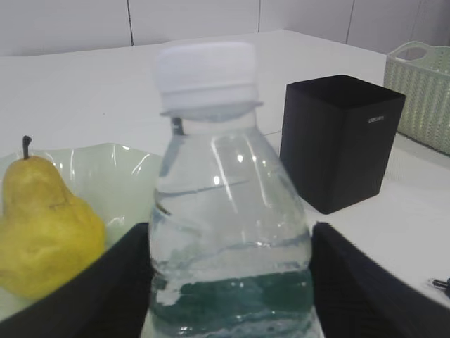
Sideways move to line up with the sage-green woven-pattern plastic basket at (422, 79), please. In centimeters, please. Reply in plain English.
Answer:
22.2cm to the right.
How far away along the pointing direction is the sage-green woven-pattern plastic basket at (422, 79) from the gripper fingertips (centimeters)? Reply in plain English.
Answer:
Looks like 30.6cm.
Homework: given the wrist camera view, must the robot's hand move up or down to point directly at the sage-green woven-pattern plastic basket at (422, 79)? Reply in plain English.
Answer:
Up, in the image.
